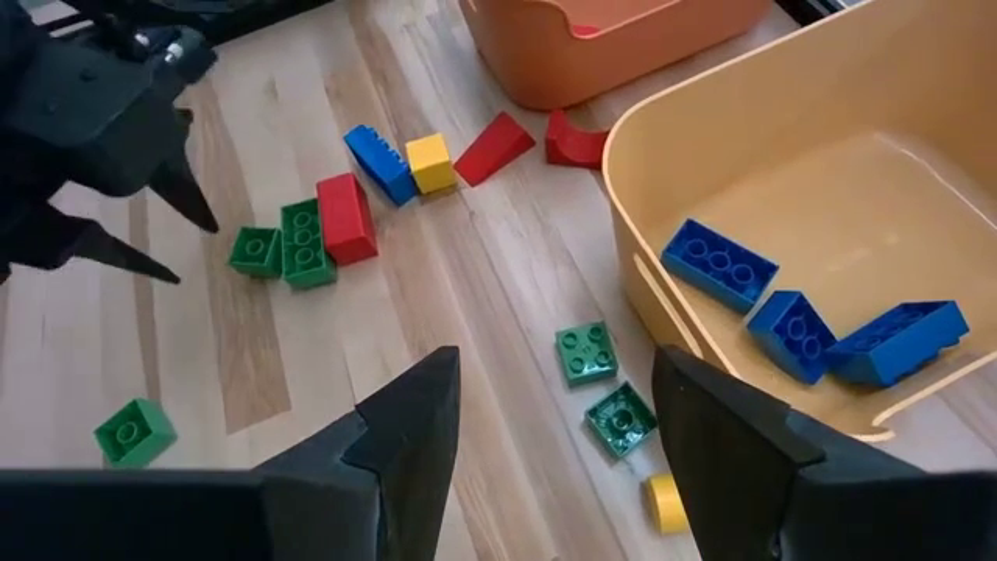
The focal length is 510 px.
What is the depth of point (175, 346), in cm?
37.1
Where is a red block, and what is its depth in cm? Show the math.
Position in the image: (345, 211)
Opposite edges: (335, 178), (355, 261)
Apparent span = √((355 − 335)² + (261 − 178)²) = 85 px
True span ≈ 6.6 cm
Distance = focal length × true span / apparent span = 510 × 6.6 / 85 = 39.6 cm
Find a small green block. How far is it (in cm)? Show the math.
Position in the image: (136, 433)
Opposite edges: (116, 412), (153, 459)
Apparent span = √((153 − 116)² + (459 − 412)²) = 60 px
True span ≈ 3.9 cm
Distance = focal length × true span / apparent span = 510 × 3.9 / 60 = 33.1 cm
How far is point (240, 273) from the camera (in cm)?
39.2
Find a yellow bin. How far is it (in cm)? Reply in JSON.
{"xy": [818, 147], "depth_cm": 36.2}
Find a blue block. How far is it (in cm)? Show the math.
Position in the image: (722, 267)
Opposite edges: (672, 238), (762, 292)
Apparent span = √((762 − 672)² + (292 − 238)²) = 105 px
True span ≈ 6.5 cm
Distance = focal length × true span / apparent span = 510 × 6.5 / 105 = 31.6 cm
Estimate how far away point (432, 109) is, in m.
0.44
